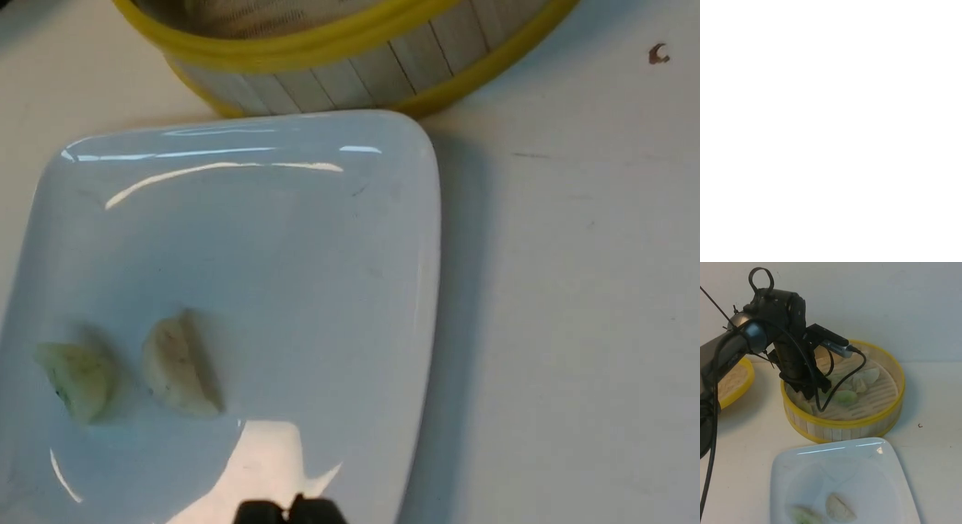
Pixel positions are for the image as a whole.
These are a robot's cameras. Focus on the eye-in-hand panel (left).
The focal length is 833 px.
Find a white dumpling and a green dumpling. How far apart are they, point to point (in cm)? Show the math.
White dumpling: pixel (177, 365), depth: about 39.2 cm
Green dumpling: pixel (77, 379), depth: about 41.1 cm
Difference in the image plane: about 5.2 cm
Depth difference = 41.1 - 39.2 = 1.9 cm
Distance = sqrt(difference in the image plane^2 + depth difference^2) = sqrt(5.2^2 + 1.9^2) = 5.5 cm
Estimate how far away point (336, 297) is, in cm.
38.2
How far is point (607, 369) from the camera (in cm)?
32.4
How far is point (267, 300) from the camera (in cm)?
39.9
